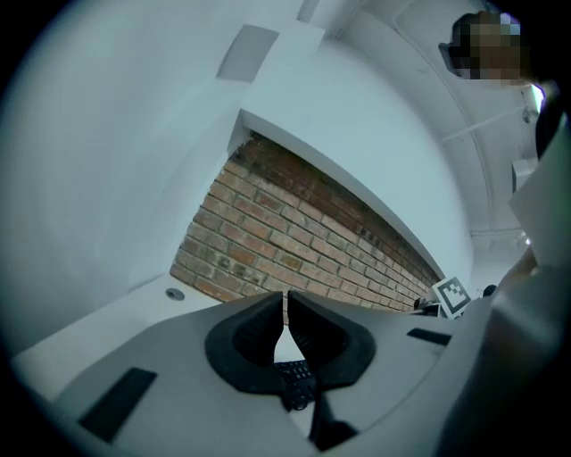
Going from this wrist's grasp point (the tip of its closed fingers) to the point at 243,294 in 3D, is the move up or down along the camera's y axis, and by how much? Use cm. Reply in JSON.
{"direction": "down", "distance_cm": 26.0}

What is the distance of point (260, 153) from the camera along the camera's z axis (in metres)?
0.637

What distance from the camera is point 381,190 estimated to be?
1.992 ft

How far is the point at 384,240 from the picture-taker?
84.9 cm

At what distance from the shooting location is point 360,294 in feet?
2.523

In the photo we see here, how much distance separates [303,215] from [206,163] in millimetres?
500

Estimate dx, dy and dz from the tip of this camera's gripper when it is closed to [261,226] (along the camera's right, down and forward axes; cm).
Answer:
(-12.6, -6.0, 51.3)

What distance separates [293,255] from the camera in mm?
659

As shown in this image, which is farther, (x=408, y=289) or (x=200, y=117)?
(x=408, y=289)

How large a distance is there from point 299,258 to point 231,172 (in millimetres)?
533

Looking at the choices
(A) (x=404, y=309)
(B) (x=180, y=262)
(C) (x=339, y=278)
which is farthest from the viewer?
(A) (x=404, y=309)

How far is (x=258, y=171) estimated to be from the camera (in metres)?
0.631

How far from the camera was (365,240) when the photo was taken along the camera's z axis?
2.612 ft

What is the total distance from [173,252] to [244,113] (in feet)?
2.221

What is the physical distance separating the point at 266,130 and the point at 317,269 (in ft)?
2.375

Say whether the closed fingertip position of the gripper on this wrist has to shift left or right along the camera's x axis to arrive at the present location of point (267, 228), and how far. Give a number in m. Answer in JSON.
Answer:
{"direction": "left", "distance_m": 0.102}

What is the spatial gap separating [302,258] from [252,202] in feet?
1.202

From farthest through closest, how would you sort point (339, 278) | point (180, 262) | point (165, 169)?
point (339, 278) → point (180, 262) → point (165, 169)

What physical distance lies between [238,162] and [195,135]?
28.0cm

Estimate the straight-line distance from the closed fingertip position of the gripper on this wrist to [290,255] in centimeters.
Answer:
55.0

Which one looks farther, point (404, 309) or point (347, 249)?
point (404, 309)

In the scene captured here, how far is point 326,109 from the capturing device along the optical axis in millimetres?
540

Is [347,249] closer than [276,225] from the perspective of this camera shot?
No

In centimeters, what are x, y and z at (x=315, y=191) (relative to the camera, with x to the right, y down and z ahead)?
(15.1, -19.6, 71.1)

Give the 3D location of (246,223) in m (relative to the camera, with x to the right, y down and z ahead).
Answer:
(-0.185, -0.019, 0.604)

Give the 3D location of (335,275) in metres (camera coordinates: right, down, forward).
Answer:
(0.268, 0.268, 0.719)

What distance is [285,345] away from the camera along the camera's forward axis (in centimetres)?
45.4
